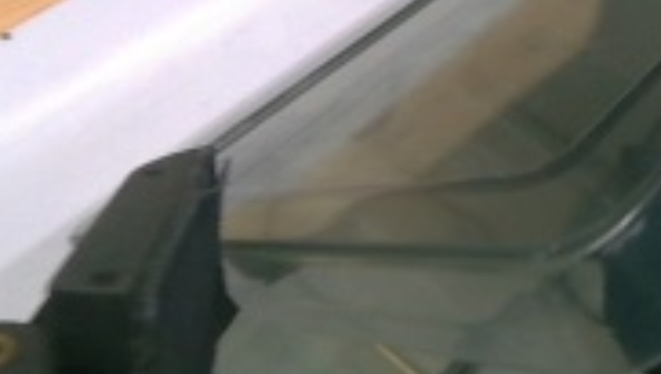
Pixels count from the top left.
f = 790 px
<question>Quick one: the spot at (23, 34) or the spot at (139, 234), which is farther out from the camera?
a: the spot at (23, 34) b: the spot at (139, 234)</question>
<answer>a: the spot at (23, 34)</answer>
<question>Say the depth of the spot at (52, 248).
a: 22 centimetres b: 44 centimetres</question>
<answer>a: 22 centimetres</answer>
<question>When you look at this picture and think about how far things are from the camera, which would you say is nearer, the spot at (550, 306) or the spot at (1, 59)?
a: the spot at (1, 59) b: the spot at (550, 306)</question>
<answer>b: the spot at (550, 306)</answer>
